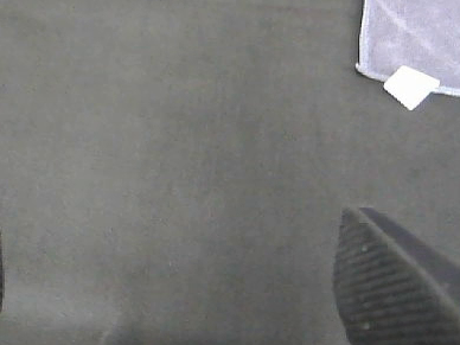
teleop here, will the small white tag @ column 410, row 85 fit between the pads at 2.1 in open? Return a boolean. true
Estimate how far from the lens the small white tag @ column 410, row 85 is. 16.7 in
